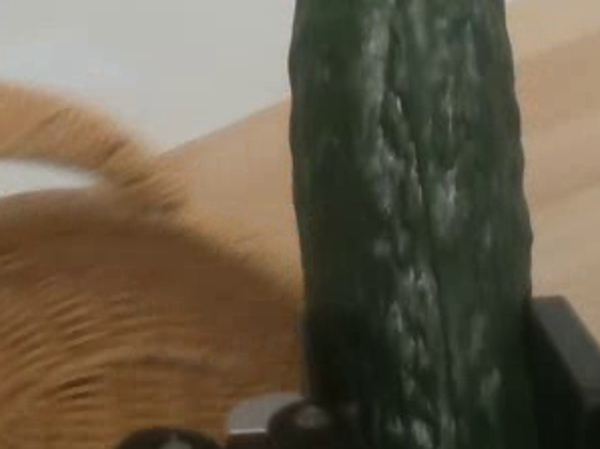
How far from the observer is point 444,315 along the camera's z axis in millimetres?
166

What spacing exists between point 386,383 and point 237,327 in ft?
0.76

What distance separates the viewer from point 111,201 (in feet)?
1.19

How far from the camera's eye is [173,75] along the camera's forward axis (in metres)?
0.45

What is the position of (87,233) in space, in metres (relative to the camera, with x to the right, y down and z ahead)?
(-0.067, 0.003, 0.381)

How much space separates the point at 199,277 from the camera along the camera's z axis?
1.259ft

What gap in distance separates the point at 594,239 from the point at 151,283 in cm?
13.9

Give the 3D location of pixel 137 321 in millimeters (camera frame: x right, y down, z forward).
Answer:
(-55, 33, 407)

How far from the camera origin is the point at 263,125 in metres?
0.42

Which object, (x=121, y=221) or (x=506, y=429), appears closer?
(x=506, y=429)

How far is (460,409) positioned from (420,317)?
1.3 cm

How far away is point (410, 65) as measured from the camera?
169mm

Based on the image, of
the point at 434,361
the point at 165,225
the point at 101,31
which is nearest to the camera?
the point at 434,361

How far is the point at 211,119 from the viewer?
0.44 meters

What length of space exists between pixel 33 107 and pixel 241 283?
86 mm

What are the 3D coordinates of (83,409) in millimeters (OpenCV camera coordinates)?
(-75, 64, 417)

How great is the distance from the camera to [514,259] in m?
0.17

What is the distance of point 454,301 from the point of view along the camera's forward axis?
0.17 metres

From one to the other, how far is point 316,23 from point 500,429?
62 mm

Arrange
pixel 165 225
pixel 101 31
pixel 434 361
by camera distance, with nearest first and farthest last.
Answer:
pixel 434 361 < pixel 165 225 < pixel 101 31

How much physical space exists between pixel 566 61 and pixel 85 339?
7.21 inches

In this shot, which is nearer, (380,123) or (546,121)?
(380,123)

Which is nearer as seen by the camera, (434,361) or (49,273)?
(434,361)
